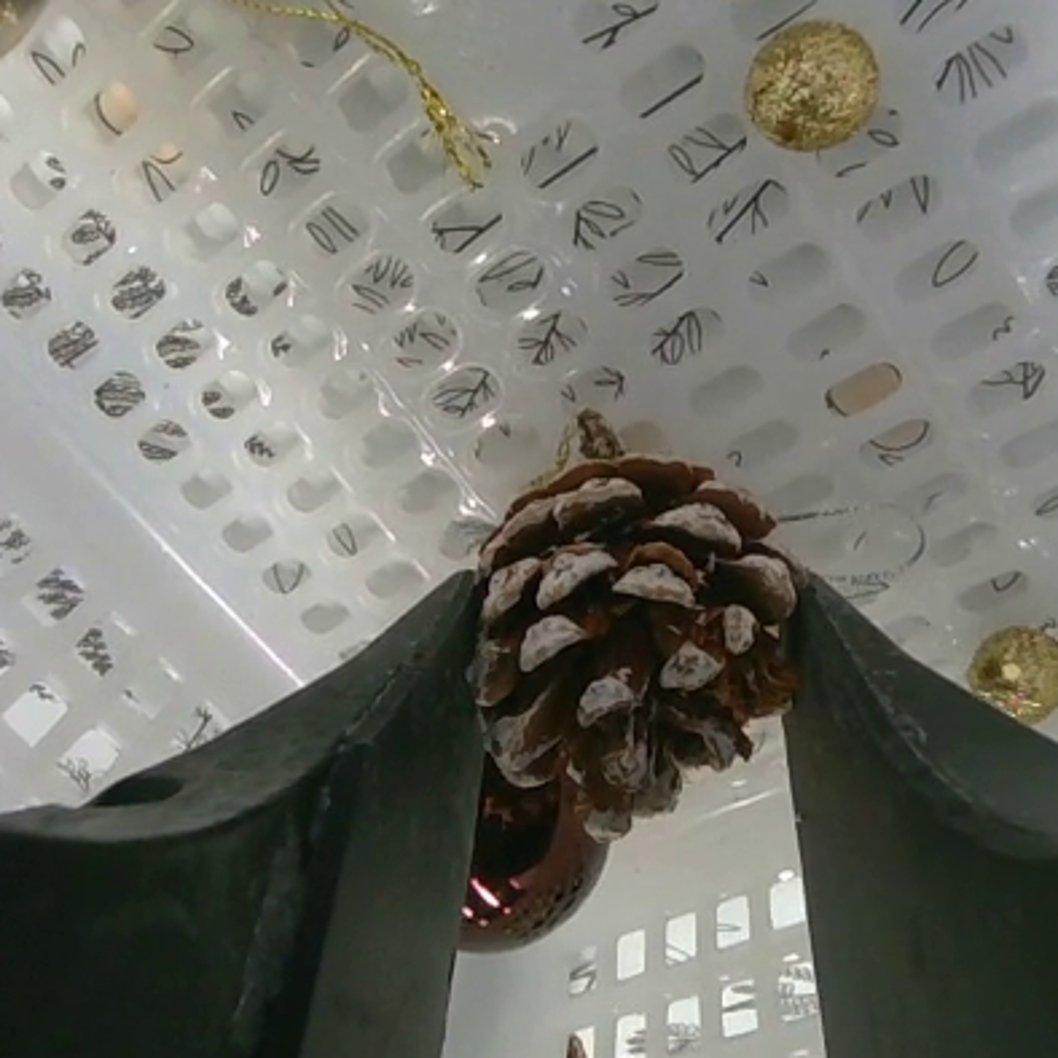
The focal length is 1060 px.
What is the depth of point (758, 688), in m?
0.128
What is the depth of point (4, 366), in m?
0.159
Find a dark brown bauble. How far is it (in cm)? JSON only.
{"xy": [538, 866], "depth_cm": 15.2}
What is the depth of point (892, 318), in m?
0.137
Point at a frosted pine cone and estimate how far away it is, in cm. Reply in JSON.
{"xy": [640, 602], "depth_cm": 12.5}
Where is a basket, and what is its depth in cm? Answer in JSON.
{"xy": [167, 369], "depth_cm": 15.7}
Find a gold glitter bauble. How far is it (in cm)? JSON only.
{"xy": [812, 87], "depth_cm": 12.4}
